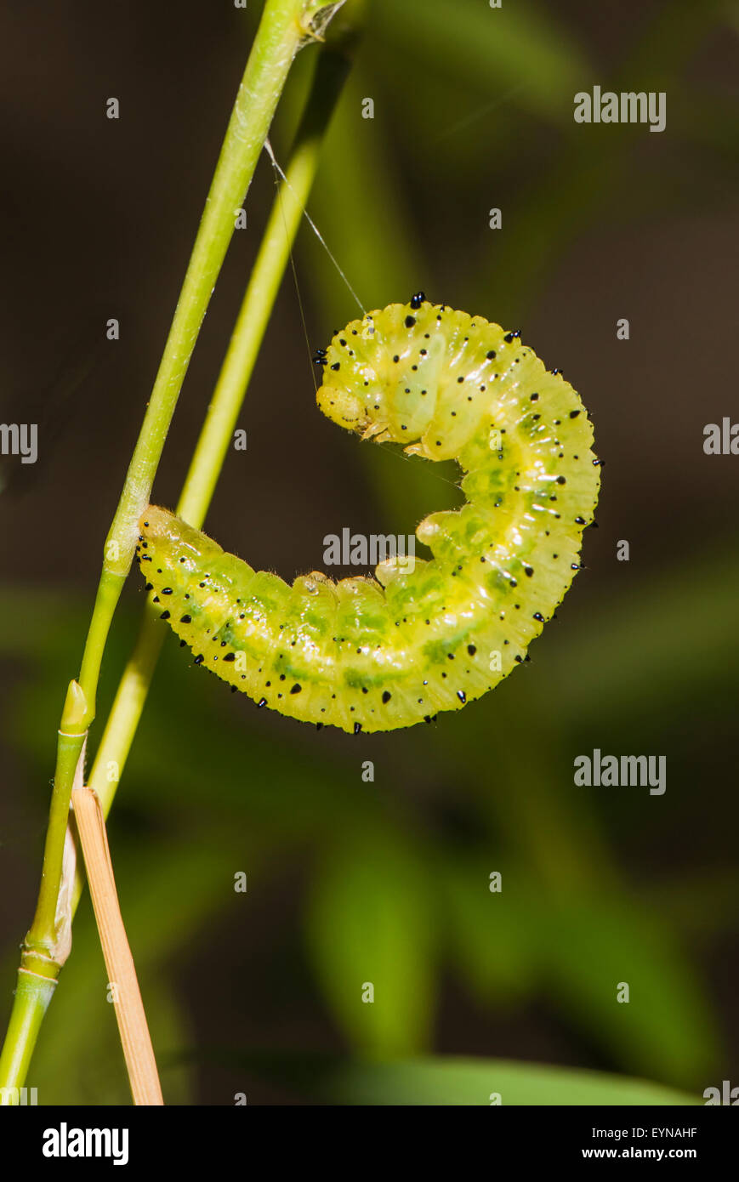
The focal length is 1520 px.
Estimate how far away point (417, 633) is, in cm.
5.1
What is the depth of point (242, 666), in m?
0.049
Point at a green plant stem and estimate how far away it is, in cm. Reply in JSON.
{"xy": [229, 394], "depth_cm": 4.1}
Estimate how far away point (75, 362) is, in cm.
4.5
